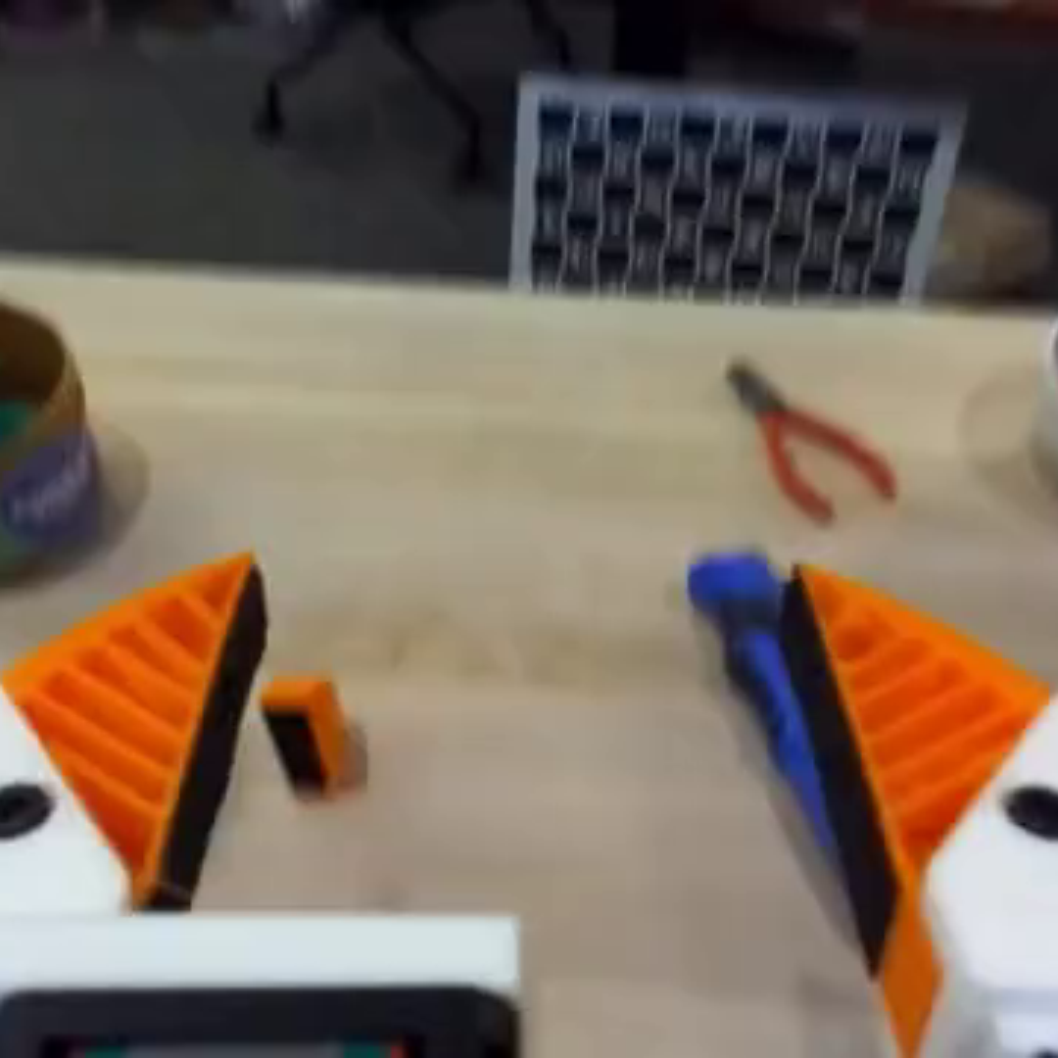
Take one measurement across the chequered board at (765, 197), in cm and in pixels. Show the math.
Real span ≈ 62.9 cm
Edge pixels: (514, 180), (942, 209)
Span in pixels = √((942 - 514)² + (209 - 180)²) = 429 px
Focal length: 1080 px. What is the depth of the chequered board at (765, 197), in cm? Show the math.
Distance = focal length · real span / span in pixels = 1080 · 62.9 / 429 = 158.3 cm
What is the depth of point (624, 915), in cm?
45.0
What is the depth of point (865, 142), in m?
1.53
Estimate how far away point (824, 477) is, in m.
0.61
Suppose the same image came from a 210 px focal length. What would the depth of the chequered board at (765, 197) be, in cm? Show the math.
Distance = focal length · real span / span in pixels = 210 · 62.9 / 429 = 30.8 cm
